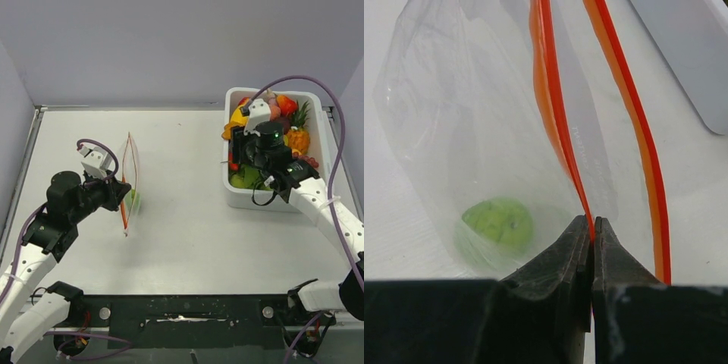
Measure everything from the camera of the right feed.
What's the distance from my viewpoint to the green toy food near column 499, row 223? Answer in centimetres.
35.7 cm
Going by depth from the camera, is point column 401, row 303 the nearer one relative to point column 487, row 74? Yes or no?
yes
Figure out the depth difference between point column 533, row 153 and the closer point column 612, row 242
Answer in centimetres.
28.7 cm
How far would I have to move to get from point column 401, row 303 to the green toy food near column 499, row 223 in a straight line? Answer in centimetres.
32.4 cm
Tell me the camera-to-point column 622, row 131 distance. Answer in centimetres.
42.0 cm
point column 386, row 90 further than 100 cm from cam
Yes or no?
no
